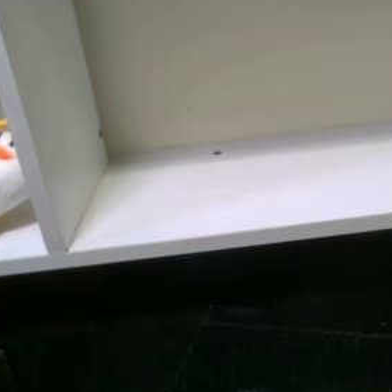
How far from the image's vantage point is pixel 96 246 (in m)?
0.316

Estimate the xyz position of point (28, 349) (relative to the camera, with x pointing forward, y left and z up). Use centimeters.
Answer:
(37.3, 13.4, -12.3)

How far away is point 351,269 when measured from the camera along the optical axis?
39.9 cm

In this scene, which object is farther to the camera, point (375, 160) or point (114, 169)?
point (114, 169)

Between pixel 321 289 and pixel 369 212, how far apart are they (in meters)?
0.101

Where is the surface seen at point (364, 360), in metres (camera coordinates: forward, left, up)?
(0.303, -0.116, -0.113)

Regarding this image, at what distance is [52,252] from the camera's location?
317mm

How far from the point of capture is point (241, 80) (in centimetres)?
46.3

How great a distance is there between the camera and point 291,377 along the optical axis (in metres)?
0.302

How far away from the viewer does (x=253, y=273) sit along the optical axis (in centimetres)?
42.0

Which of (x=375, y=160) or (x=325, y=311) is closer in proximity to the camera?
(x=325, y=311)

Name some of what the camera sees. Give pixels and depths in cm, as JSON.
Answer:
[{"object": "white shelf", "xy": [373, 172], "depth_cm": 36.9}]

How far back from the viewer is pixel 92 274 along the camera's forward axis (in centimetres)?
46.1

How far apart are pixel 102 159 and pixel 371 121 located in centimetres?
28.2

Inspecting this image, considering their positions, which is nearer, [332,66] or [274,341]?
[274,341]

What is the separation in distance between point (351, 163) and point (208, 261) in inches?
6.43

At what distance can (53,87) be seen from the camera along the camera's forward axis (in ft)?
1.119

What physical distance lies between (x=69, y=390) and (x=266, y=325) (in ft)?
0.495
